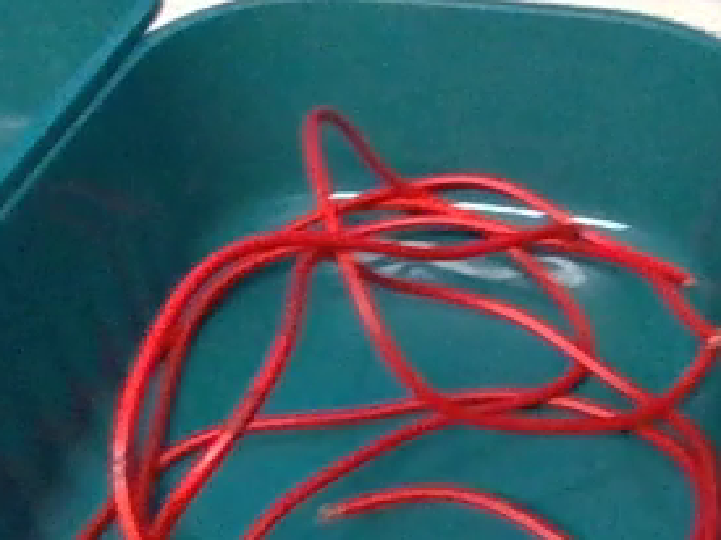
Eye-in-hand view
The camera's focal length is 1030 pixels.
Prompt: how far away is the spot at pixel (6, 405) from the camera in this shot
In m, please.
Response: 0.213 meters

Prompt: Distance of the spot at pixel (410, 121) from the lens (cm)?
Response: 29.9 centimeters

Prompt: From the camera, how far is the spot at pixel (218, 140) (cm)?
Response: 29.3 centimeters

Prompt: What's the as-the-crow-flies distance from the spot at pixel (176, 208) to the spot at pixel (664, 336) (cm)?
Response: 13.4 centimeters

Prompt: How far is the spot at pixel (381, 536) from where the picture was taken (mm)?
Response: 220 millimeters

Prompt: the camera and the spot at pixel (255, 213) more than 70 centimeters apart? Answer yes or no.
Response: No

